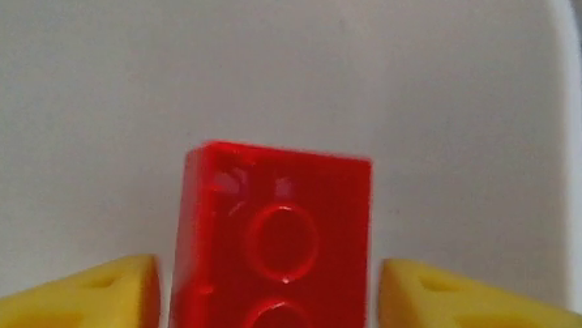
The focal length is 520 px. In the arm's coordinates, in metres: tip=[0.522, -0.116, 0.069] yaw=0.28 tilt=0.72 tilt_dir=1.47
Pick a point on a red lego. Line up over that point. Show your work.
Red lego: at (274, 262)
Going straight down, the gripper lands at: (269, 283)
Offset right in the image ~ -0.005 m
Offset up in the image ~ 0.006 m
Image right, in the arm's axes = (cos(yaw), sin(yaw)) = (cos(0.28), sin(0.28)) = (0.961, 0.276)
Image up, in the arm's axes = (-sin(yaw), cos(yaw)) = (-0.276, 0.961)
Move = offset right * image right + offset up * image up = -0.005 * (0.961, 0.276) + 0.006 * (-0.276, 0.961) = (-0.006, 0.004) m
Goal = tip + move = (0.522, -0.116) + (-0.006, 0.004) = (0.516, -0.112) m
Length of the move = sqrt((-0.006)**2 + 0.004**2) = 0.007 m
Lined up before moving (within 0.02 m)? 0.007 < 0.02, so yes
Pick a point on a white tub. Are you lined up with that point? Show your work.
White tub: at (249, 0)
Going straight down, the gripper lands at: (269, 283)
Offset right in the image ~ 0.007 m, after correcting for the viewing angle (in raw pixels, the point is left of the landing spot)
Offset up in the image ~ 0.071 m
Image right, in the arm's axes = (cos(yaw), sin(yaw)) = (cos(0.28), sin(0.28)) = (0.961, 0.276)
Image up, in the arm's axes = (-sin(yaw), cos(yaw)) = (-0.276, 0.961)
Move = offset right * image right + offset up * image up = 0.007 * (0.961, 0.276) + 0.071 * (-0.276, 0.961) = (-0.013, 0.070) m
Goal = tip + move = (0.522, -0.116) + (-0.013, 0.070) = (0.509, -0.046) m
Length of the move = sqrt((-0.013)**2 + 0.070**2) = 0.071 m
Lined up (within 0.02 m)? 0.071 >= 0.02, so no
